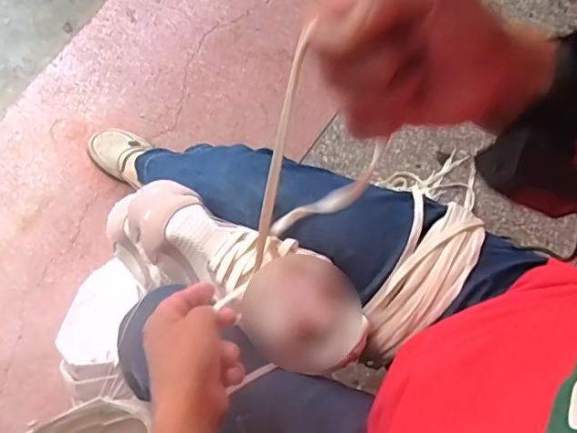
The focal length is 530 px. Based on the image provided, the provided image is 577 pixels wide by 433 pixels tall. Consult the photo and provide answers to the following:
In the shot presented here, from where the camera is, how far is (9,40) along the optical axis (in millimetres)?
1098

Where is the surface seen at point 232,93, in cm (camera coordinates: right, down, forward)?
(-10.8, -23.7, 102.1)

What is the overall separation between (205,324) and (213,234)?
12.8 cm

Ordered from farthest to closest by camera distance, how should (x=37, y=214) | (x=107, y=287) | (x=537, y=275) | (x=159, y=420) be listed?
(x=37, y=214) → (x=107, y=287) → (x=537, y=275) → (x=159, y=420)

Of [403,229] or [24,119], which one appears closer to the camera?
[403,229]

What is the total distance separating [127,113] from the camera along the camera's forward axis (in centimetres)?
101.3

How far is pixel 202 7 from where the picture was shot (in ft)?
3.573

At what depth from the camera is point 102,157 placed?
0.928 meters

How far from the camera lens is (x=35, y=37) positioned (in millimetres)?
1095

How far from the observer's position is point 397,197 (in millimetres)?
528

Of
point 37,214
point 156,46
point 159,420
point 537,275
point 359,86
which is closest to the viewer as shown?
point 359,86

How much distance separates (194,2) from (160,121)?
278 millimetres

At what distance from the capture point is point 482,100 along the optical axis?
0.285 meters

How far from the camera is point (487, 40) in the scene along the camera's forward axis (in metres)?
0.260

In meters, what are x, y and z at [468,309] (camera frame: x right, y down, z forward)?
(0.156, 0.080, 0.463)

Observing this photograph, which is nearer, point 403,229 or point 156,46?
point 403,229

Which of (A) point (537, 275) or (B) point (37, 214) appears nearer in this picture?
(A) point (537, 275)

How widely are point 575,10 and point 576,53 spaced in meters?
1.032

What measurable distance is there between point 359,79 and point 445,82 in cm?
4.9

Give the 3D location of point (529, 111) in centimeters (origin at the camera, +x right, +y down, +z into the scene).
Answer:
(13.1, -5.7, 29.2)

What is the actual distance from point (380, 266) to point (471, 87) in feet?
0.819

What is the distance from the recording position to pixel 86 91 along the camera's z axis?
1.030 metres

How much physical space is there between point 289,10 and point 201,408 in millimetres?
923
